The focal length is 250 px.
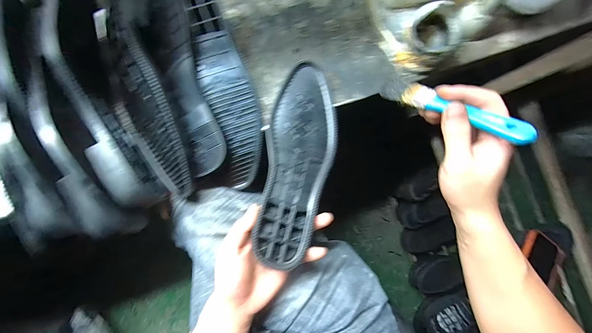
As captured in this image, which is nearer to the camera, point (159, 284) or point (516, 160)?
point (516, 160)

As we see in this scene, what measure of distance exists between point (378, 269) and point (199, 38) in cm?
109.2

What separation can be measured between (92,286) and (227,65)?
100.0cm

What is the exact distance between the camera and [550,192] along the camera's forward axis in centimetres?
66.5

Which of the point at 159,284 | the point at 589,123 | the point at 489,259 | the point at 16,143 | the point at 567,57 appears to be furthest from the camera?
the point at 589,123

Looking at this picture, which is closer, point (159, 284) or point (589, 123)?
point (159, 284)

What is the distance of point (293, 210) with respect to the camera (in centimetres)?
32.0

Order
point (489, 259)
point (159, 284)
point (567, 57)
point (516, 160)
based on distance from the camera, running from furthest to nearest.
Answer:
1. point (159, 284)
2. point (516, 160)
3. point (567, 57)
4. point (489, 259)

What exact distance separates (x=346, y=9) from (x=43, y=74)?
39.3 cm

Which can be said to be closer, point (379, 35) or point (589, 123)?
point (379, 35)

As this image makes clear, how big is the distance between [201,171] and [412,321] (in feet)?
3.69

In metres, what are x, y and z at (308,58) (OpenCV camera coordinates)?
(0.018, -0.158, 0.366)

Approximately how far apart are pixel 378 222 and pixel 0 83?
1.09 meters

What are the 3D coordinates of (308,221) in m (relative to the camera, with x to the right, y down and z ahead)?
(0.016, 0.070, 0.317)

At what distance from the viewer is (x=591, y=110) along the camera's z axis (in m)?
1.09

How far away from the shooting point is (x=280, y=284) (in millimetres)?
336

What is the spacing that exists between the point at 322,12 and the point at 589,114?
1.46 m

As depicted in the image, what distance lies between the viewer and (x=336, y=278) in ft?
1.25

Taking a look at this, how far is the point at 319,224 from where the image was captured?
0.32 metres

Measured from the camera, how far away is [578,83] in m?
1.09

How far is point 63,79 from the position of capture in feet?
0.82

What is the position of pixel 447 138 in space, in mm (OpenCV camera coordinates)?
(158, -29, 262)

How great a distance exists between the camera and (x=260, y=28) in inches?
14.51
